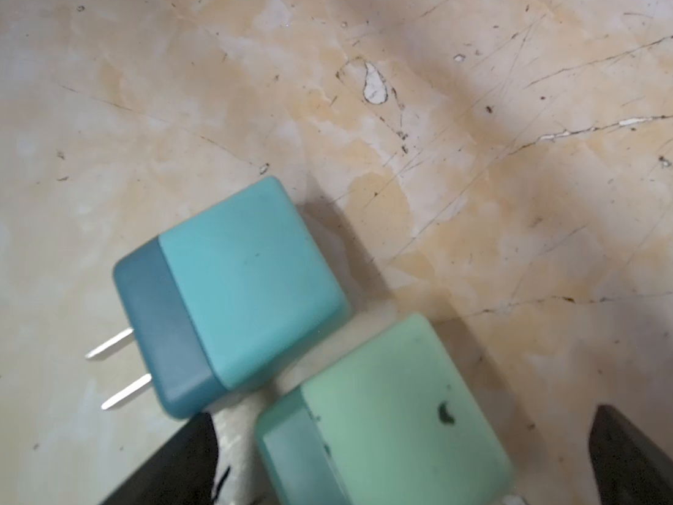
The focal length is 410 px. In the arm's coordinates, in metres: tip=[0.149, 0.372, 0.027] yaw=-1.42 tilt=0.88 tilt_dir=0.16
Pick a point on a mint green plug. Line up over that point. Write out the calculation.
Mint green plug: at (389, 456)
Going straight down, the gripper lands at: (397, 440)
Offset right in the picture ≈ -0.001 m
Offset up in the picture ≈ -0.003 m
Picture right, in the arm's axes = (cos(yaw), sin(yaw)) = (cos(-1.42), sin(-1.42)) = (0.150, -0.989)
Picture up, in the arm's axes = (-sin(yaw), cos(yaw)) = (0.989, 0.150)
Move = offset right · picture right + offset up · picture up = -0.001 · (0.150, -0.989) + (-0.003) · (0.989, 0.150) = (-0.003, 0.001) m
New position = tip + move = (0.149, 0.372) + (-0.003, 0.001) = (0.146, 0.373) m
Distance to move = √((-0.003)² + 0.001²) = 0.003 m
Lined up before moving (within 0.02 m)? 0.003 < 0.02, so yes
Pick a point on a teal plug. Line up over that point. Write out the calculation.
Teal plug: at (242, 283)
Going straight down, the gripper lands at: (397, 440)
Offset right in the picture ≈ -0.037 m
Offset up in the picture ≈ 0.031 m
Picture right, in the arm's axes = (cos(yaw), sin(yaw)) = (cos(-1.42), sin(-1.42)) = (0.150, -0.989)
Picture up, in the arm's axes = (-sin(yaw), cos(yaw)) = (0.989, 0.150)
Move = offset right · picture right + offset up · picture up = -0.037 · (0.150, -0.989) + 0.031 · (0.989, 0.150) = (0.025, 0.041) m
New position = tip + move = (0.149, 0.372) + (0.025, 0.041) = (0.174, 0.413) m
Distance to move = √(0.025² + 0.041²) = 0.048 m
Lined up before moving (within 0.02 m)? 0.048 ≥ 0.02, so no
